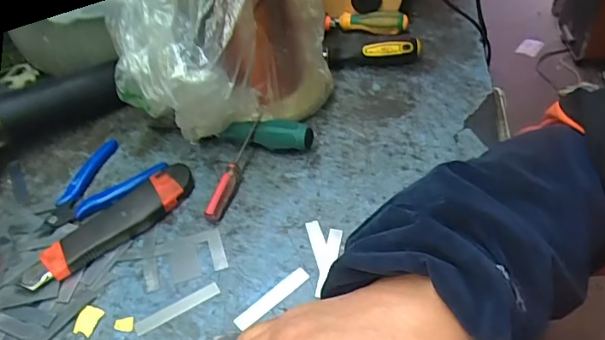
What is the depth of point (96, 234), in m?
0.411
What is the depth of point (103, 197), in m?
0.449
